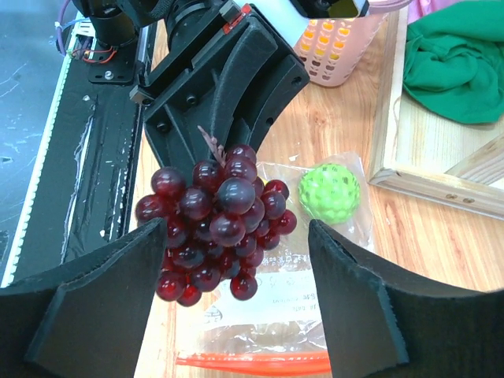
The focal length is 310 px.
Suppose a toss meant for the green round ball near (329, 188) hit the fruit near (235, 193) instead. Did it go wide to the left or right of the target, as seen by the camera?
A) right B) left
B
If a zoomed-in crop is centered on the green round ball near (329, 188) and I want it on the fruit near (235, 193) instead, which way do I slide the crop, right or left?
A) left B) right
A
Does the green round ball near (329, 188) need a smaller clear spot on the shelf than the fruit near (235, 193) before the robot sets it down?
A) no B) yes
A
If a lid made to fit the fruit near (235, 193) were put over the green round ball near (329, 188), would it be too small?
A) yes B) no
A
